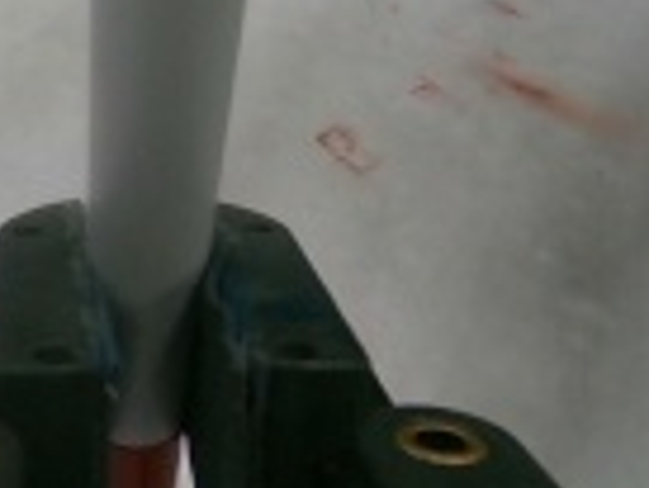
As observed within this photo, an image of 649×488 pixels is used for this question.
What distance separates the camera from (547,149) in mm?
222

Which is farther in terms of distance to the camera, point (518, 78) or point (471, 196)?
point (518, 78)

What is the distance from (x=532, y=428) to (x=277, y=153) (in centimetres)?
7.5

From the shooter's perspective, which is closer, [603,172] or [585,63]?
[603,172]

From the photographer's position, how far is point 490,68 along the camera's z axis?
0.24m

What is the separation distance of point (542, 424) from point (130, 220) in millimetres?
99

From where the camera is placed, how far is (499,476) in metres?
0.07

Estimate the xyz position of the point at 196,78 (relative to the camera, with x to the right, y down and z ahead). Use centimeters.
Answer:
(-1.0, -1.3, 8.3)

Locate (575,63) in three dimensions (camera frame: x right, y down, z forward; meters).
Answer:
(0.052, -0.038, 0.245)

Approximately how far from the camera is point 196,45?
0.08 m

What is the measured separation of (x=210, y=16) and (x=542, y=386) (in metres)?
0.11

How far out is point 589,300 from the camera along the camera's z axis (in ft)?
0.63

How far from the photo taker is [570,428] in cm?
17.0

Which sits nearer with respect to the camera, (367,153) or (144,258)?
(144,258)

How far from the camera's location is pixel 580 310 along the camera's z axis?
19.0 cm

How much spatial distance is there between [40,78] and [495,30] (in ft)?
0.34

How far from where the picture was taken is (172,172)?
0.09m

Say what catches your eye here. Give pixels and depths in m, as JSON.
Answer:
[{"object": "white marker", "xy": [168, 78], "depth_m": 0.082}]
